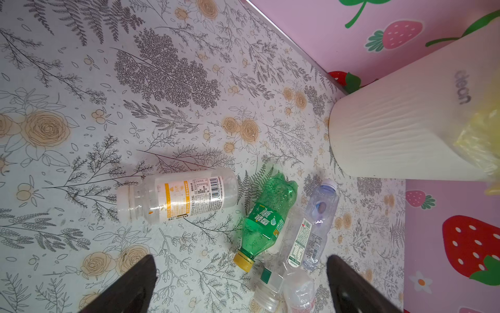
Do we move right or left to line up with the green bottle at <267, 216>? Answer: It's right for the green bottle at <267, 216>.
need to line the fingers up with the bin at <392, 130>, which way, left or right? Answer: Right, I think.
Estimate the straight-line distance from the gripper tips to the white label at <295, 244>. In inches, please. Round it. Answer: Around 9 in, I'd say.
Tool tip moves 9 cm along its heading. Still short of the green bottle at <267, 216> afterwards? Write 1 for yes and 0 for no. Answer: 1
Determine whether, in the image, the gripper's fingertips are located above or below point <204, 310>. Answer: In the image, the gripper's fingertips are above point <204, 310>.
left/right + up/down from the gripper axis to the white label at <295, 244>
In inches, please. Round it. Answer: In gripper coordinates, pointing the fingers straight at the white label at <295, 244> calls for a shift of 4 in to the right and 6 in down.
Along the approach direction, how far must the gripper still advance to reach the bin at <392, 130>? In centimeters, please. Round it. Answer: Around 27 cm to go.
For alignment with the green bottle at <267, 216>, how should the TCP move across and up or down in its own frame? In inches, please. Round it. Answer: Move 2 in to the right and 4 in down.
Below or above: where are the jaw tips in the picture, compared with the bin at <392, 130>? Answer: The jaw tips appear below the bin at <392, 130> in the picture.
